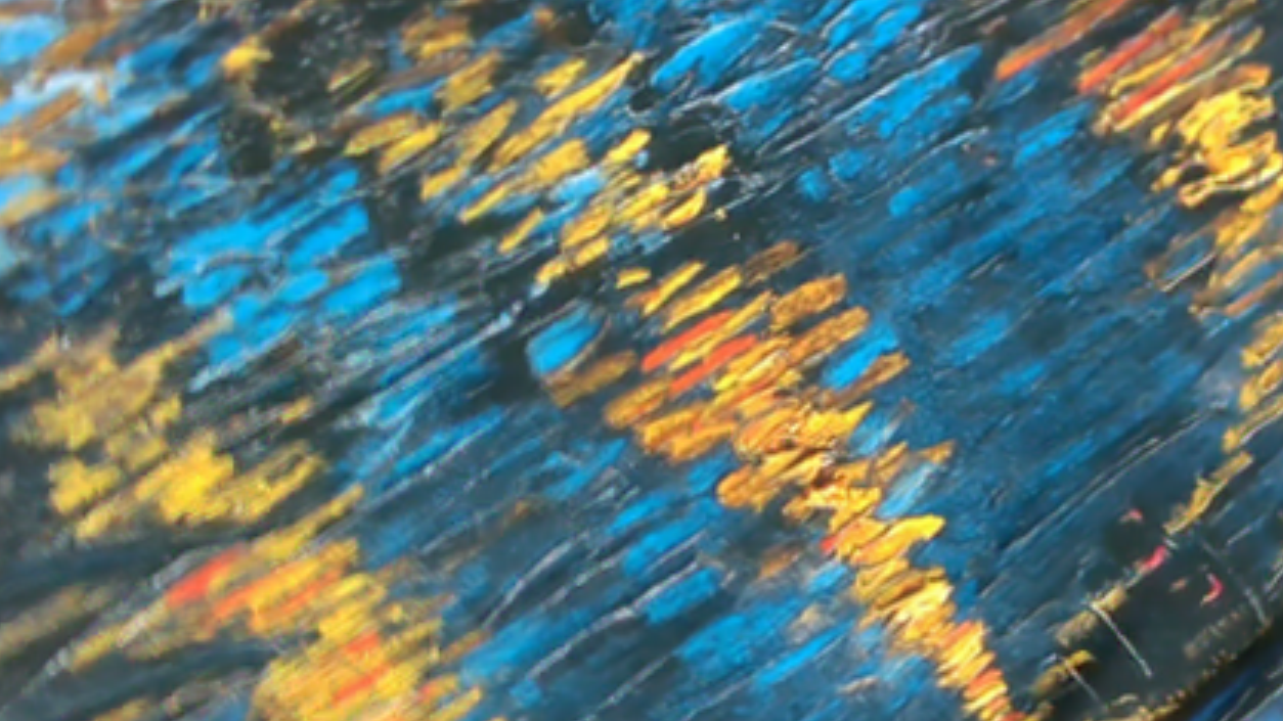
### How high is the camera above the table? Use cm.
approx. 36.7 centimetres

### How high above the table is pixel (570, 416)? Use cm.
approx. 0.0 centimetres

